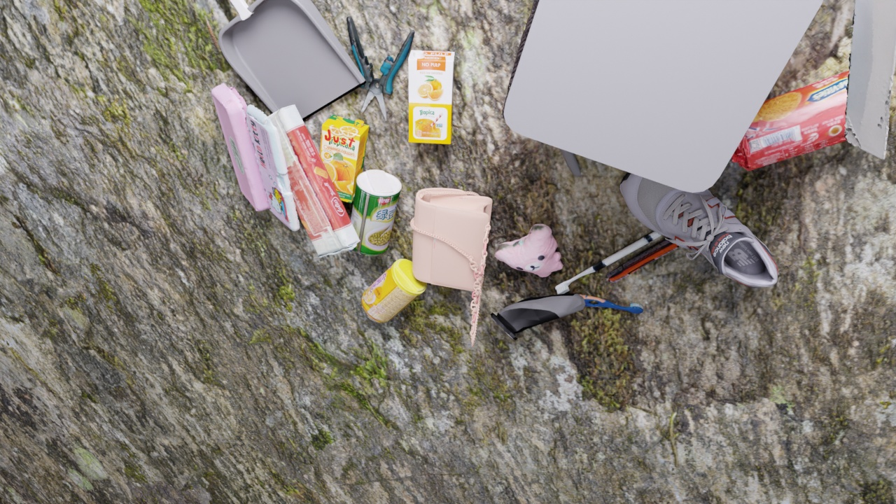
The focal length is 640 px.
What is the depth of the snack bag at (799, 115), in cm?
76.5
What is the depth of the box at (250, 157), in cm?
94.4
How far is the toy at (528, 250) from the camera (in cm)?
97.0
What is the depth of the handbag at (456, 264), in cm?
92.4
